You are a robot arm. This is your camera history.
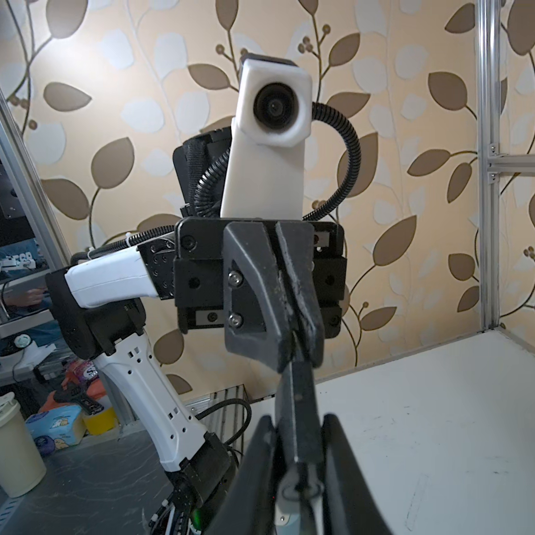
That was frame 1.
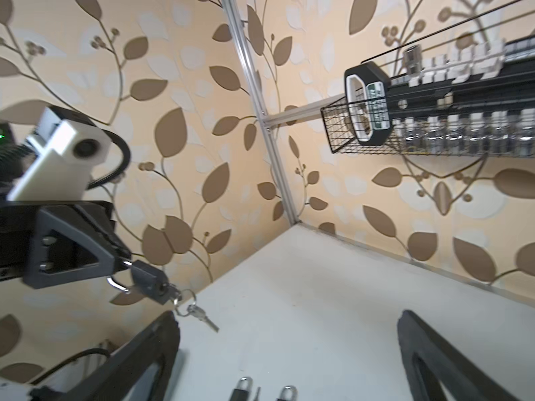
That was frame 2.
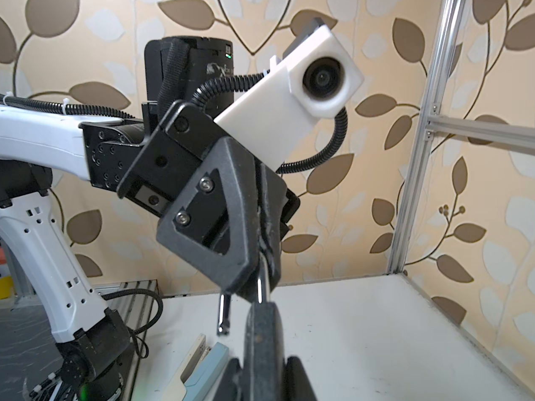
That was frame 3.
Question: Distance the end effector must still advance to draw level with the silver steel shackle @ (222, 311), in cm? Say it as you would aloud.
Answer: two centimetres

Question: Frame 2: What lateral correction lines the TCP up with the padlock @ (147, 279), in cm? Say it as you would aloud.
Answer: left by eleven centimetres

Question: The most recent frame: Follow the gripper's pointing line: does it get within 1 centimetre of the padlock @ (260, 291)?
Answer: no

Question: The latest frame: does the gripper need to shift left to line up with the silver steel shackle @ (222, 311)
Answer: yes

